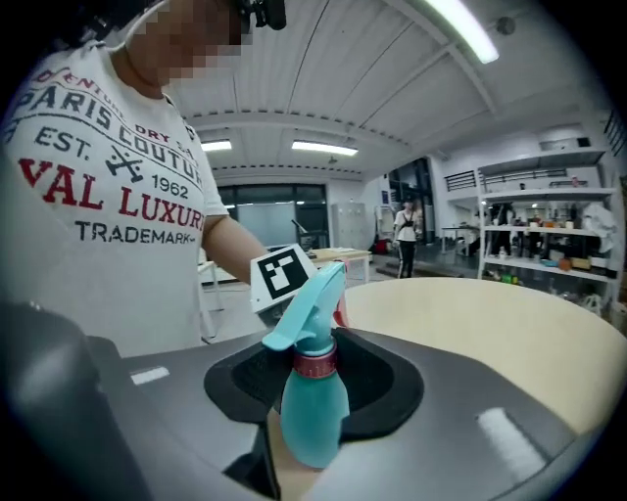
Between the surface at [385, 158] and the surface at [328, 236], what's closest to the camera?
the surface at [385, 158]
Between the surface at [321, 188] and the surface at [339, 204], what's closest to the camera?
the surface at [339, 204]
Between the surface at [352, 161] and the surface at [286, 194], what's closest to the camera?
the surface at [352, 161]
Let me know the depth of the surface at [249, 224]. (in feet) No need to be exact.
approx. 13 feet
